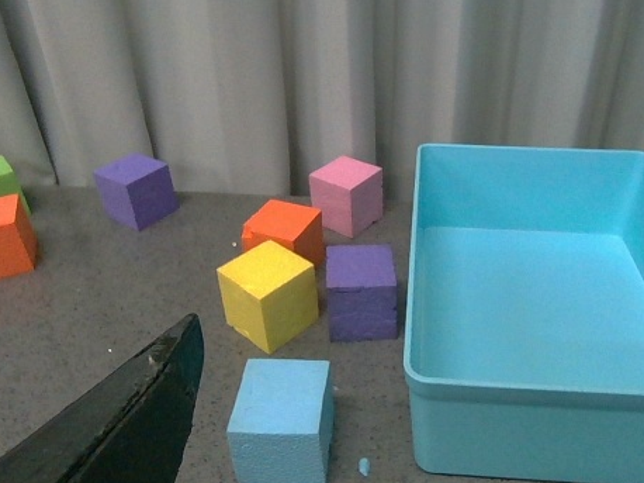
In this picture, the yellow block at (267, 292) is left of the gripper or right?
left
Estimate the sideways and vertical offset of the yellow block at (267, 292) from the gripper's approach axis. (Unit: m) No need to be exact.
left by 0.10 / down by 0.22
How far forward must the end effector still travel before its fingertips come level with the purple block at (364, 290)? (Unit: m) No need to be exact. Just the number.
0.29
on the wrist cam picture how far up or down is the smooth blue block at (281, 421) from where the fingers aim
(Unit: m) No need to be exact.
down by 0.23
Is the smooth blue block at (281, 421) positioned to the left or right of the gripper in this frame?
left
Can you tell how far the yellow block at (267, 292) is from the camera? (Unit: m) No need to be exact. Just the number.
0.45
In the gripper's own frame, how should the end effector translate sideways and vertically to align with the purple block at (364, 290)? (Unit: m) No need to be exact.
left by 0.02 / down by 0.22
